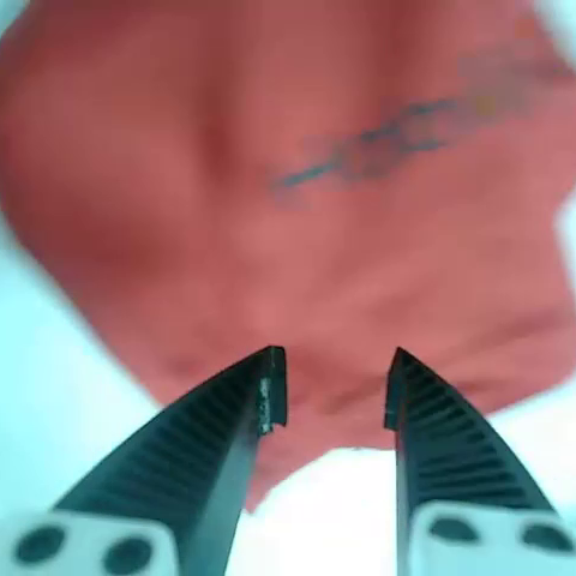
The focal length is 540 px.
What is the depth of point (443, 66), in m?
0.161
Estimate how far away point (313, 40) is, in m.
0.158
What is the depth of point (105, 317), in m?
0.190
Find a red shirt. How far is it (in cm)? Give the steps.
Location: (280, 205)
Edges: (33, 255), (561, 255)
Apparent size = 561 - 33 = 528 px
Actual size ~ 17.7 cm
Distance from the camera = focal length * actual size / apparent size = 540 * 17.7 / 528 = 18.1 cm
